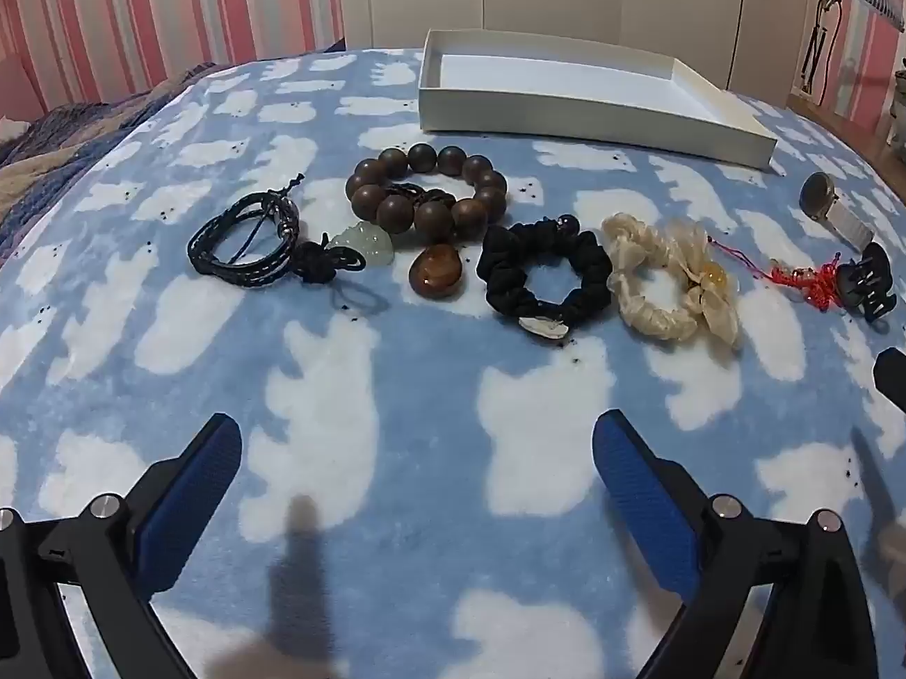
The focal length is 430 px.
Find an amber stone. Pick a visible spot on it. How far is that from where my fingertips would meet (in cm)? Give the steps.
Where the fingertips would meet: pixel (413, 409), depth ≈ 13.1 cm
Amber stone: pixel (435, 272), depth ≈ 19.2 cm
Ahead = object depth − fingertip depth = 19.2 − 13.1 = 6.1 cm
Right of the fingertips ≈ 1.0 cm
Down from the fingertips ≈ -4.6 cm
Distance = √(ahead² + right² + down²) = √(6.1² + 1.0² + (-4.6)²) = 7.7 cm
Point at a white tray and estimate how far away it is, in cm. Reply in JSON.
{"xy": [594, 106], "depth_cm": 28.1}
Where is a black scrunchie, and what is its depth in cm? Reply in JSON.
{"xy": [509, 247], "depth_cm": 19.2}
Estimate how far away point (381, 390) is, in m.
0.16
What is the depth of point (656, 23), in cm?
91.0
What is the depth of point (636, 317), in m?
0.17
